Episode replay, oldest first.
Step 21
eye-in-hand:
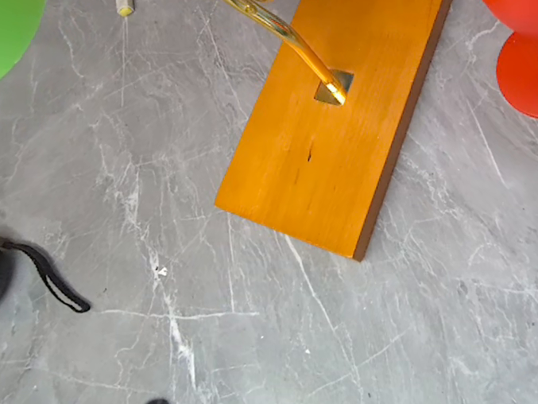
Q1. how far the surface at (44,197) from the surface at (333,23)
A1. About 30.0 centimeters, straight-line.

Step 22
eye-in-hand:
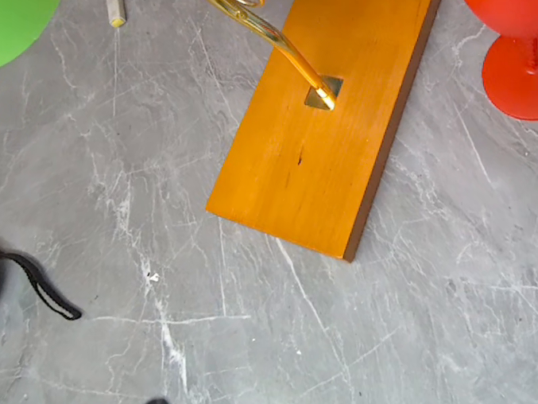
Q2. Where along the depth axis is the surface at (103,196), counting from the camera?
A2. 51.0 centimeters or so.

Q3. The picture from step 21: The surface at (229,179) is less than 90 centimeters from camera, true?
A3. yes

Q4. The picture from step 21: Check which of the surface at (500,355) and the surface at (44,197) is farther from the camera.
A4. That would be the surface at (44,197).

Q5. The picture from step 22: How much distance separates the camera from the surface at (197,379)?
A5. Somewhere near 41.6 centimeters.

